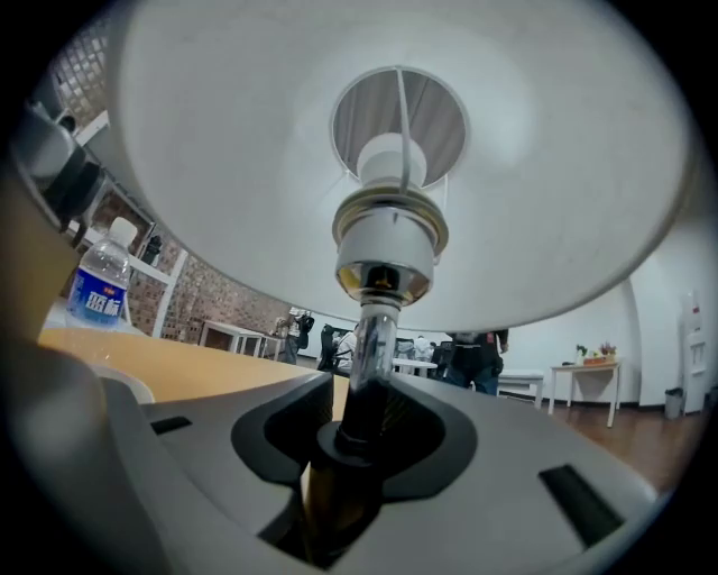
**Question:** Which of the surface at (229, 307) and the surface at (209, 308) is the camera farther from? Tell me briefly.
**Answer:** The surface at (229, 307).

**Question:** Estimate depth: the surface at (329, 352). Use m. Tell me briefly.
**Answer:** 2.32 m, roughly.

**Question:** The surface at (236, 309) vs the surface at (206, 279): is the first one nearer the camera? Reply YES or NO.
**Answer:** NO

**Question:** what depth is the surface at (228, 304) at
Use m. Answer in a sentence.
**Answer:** The camera is 2.19 m from the surface at (228, 304).

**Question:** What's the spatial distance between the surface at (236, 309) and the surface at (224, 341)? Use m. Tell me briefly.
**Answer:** Around 0.55 m, point to point.

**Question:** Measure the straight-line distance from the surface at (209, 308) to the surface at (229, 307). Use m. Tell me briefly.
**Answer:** Around 0.45 m, point to point.

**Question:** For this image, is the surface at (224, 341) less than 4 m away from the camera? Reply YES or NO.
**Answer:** YES

